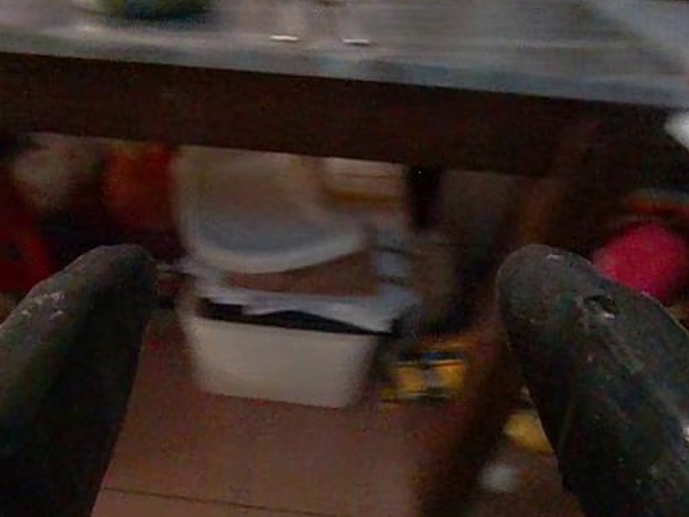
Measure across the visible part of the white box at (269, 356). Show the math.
True size: about 31.0 cm
Edges: (187, 336), (364, 381)
Size in pixels = sqrt((364 - 187)^2 + (381 - 336)^2) = 183 px
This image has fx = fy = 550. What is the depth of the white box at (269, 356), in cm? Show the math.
Depth = focal length * true size / size in pixels = 550 * 31.0 / 183 = 93.2 cm
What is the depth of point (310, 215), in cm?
89.9
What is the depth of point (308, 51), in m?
0.393
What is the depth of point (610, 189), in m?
0.441
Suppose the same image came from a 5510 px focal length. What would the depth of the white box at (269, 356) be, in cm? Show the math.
Depth = focal length * true size / size in pixels = 5510 * 31.0 / 183 = 933.4 cm
